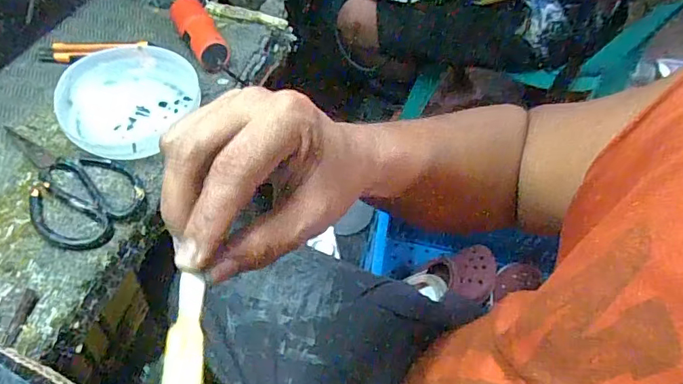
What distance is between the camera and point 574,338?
27.9cm

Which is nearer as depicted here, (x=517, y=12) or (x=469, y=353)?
(x=469, y=353)

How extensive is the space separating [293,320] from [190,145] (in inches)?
13.26

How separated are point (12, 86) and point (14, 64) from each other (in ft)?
0.186

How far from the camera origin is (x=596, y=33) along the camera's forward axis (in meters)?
0.932

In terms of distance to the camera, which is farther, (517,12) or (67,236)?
(517,12)

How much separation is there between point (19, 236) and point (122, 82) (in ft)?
0.712

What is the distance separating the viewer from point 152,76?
1.886 ft

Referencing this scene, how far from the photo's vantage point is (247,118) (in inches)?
9.04

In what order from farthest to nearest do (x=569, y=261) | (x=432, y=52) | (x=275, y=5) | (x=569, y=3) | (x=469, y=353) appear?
(x=432, y=52), (x=569, y=3), (x=275, y=5), (x=469, y=353), (x=569, y=261)

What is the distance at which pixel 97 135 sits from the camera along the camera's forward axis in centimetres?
50.8

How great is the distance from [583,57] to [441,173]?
0.772m

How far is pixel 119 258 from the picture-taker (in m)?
0.459

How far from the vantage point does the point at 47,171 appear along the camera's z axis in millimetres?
475

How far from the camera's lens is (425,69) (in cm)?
100.3

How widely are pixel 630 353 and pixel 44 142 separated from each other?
1.761ft

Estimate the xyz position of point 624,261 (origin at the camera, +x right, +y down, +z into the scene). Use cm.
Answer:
(14.4, 3.5, 26.9)

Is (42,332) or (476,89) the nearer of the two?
(42,332)

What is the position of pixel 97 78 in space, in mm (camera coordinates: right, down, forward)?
(-288, -135, 554)

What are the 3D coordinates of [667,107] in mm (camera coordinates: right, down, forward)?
(180, -48, 291)

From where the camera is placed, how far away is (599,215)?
31.8cm

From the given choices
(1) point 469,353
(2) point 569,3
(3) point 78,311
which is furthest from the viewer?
(2) point 569,3

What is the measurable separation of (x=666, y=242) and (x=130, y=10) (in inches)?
27.06
